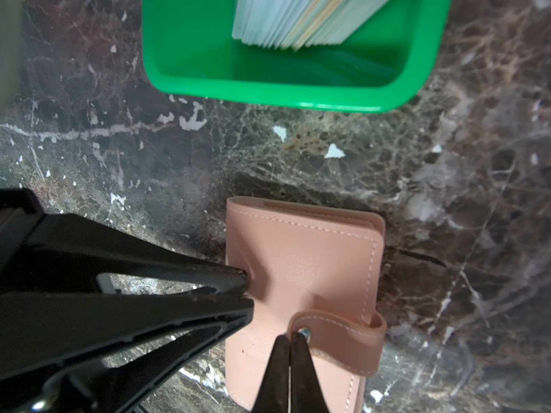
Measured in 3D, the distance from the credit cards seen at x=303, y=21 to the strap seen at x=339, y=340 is 0.110 meters.
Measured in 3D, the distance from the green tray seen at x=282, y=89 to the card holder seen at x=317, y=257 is 0.060 meters.
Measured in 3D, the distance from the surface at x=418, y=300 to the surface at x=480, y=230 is 0.035 meters.
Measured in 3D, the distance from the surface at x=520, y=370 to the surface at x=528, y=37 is 0.108 meters.
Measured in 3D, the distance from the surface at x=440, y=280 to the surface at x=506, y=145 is 0.050 meters.
